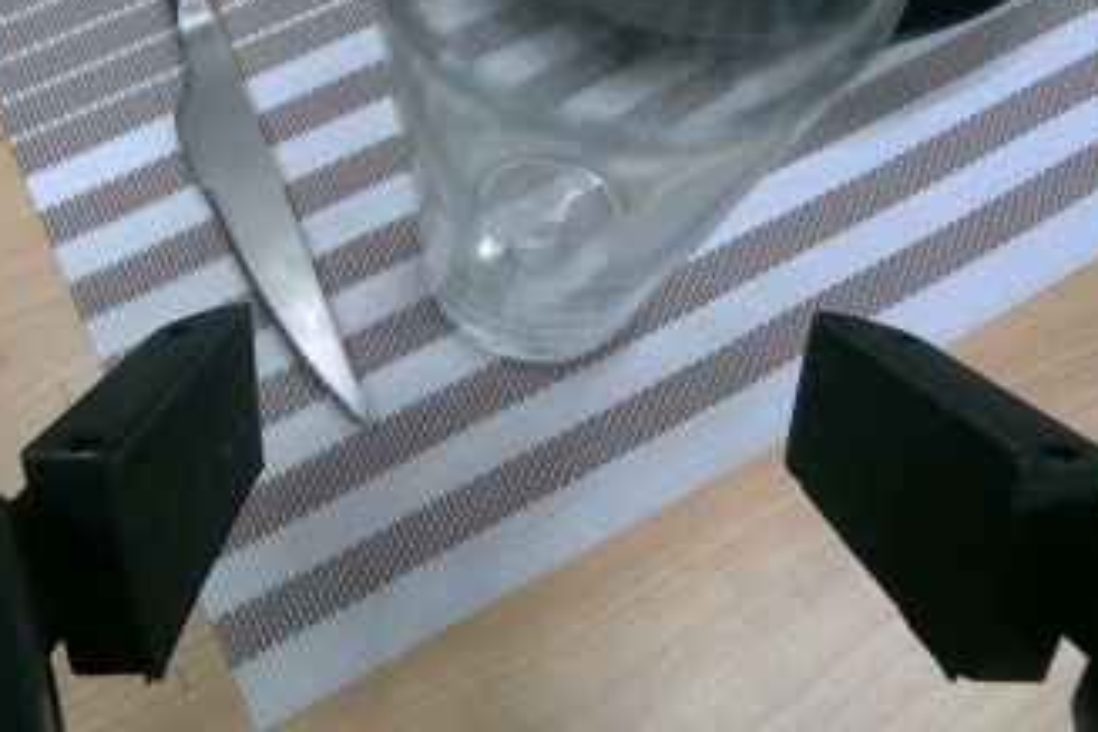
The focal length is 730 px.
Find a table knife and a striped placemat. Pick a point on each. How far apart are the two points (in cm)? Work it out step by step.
Table knife: at (219, 132), depth ~ 19.2 cm
Striped placemat: at (982, 169), depth ~ 19.4 cm
Difference across the image ~ 20.4 cm
Depth difference = 19.4 - 19.2 = 0.2 cm
Distance = sqrt(difference across the image**2 + depth difference**2) = sqrt(20.4**2 + 0.2**2) = 20.4 cm
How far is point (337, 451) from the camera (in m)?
0.173
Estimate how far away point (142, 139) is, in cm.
19.5
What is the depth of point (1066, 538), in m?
0.068
